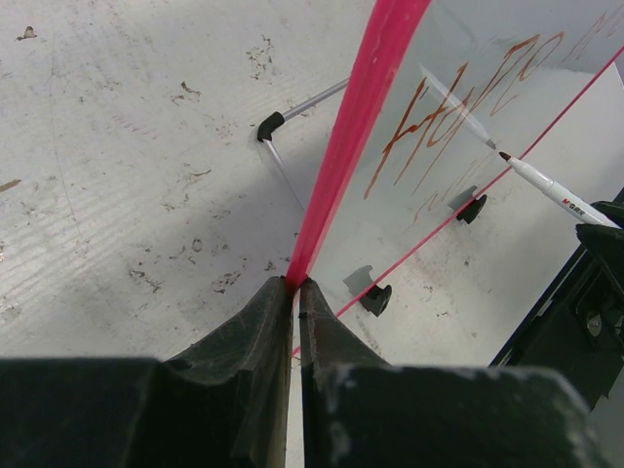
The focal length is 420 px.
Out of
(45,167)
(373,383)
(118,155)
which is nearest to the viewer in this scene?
(373,383)

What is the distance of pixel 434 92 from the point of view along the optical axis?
109 mm

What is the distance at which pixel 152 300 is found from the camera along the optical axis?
0.877ft

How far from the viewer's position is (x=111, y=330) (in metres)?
0.254

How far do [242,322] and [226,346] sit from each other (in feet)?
0.049

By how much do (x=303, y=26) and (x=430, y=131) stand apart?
257mm

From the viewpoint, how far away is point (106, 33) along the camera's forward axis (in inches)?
10.63

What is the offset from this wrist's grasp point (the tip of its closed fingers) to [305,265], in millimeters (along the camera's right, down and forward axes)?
(4, -9, -23)

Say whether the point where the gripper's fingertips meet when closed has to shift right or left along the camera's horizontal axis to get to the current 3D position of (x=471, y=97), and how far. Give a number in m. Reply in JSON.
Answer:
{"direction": "right", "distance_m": 0.058}

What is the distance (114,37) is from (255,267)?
0.178m

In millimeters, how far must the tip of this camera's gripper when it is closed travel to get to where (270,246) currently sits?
165

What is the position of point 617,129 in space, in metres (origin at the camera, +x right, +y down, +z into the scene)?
(0.431, -0.148, 0.594)

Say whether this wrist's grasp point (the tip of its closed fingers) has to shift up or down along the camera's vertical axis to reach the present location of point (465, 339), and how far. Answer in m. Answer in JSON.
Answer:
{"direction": "down", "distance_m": 0.083}

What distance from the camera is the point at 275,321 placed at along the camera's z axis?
0.104 metres

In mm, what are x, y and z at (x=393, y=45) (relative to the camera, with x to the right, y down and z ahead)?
(14, -32, 71)

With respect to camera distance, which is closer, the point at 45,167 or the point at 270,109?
the point at 45,167

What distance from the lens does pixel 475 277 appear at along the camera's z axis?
41.8 cm

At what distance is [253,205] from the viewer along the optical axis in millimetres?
309

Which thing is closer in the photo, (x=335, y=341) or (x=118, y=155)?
(x=335, y=341)

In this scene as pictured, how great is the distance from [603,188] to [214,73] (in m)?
0.526

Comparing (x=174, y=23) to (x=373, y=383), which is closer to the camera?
(x=373, y=383)

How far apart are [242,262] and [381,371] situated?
0.272m

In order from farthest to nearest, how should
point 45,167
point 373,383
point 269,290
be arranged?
1. point 45,167
2. point 269,290
3. point 373,383

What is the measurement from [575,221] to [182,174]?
0.473m

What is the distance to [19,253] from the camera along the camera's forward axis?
0.235 m

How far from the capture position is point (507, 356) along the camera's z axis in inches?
17.26

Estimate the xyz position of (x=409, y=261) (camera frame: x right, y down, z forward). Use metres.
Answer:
(0.086, 0.025, 0.377)
